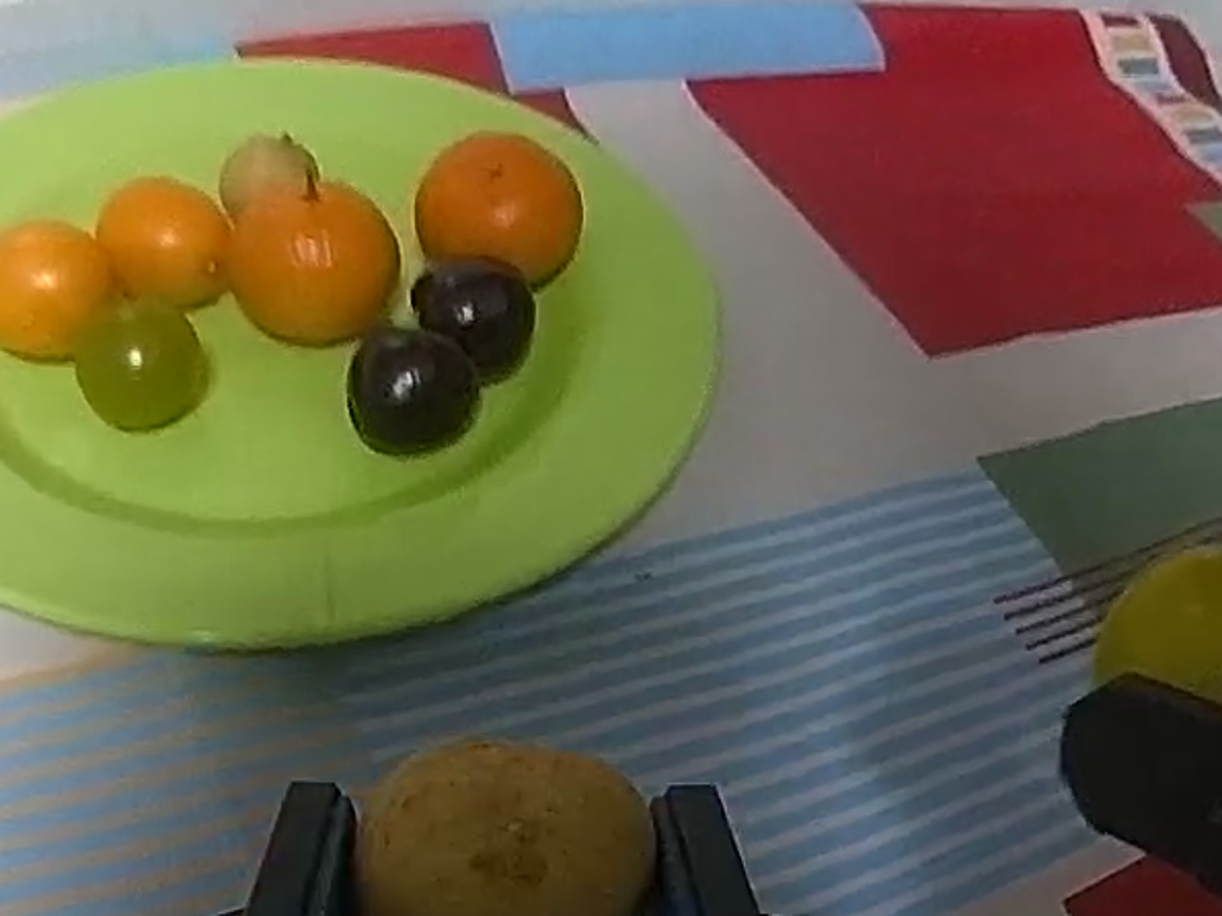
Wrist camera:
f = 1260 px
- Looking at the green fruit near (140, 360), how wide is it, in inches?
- 1.1 in
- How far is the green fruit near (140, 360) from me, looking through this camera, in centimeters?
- 26.2 cm
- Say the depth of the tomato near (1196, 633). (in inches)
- 5.2 in
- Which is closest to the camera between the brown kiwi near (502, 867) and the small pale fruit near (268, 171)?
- the brown kiwi
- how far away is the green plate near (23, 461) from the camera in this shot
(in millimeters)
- 259 mm
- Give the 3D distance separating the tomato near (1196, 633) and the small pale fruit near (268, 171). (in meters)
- 0.252 m
